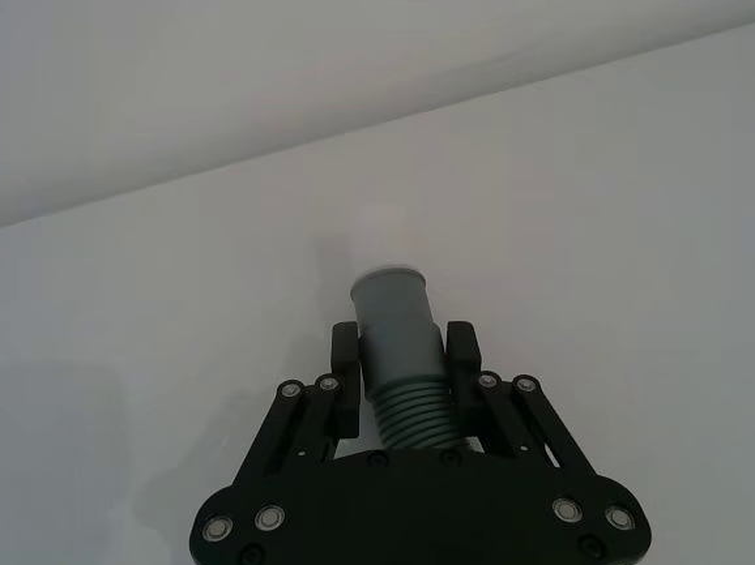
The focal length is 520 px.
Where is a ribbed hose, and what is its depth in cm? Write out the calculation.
Pixel: (414, 415)
Edges: (378, 427), (451, 409)
Size in pixels = sqrt((451 - 378)^2 + (427 - 409)^2) = 75 px
Physical size ≈ 2.2 cm
Distance = focal length * physical size / size in pixels = 520 * 2.2 / 75 = 15.3 cm
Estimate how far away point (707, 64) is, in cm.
30.3
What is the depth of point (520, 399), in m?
0.144
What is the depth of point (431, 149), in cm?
26.1
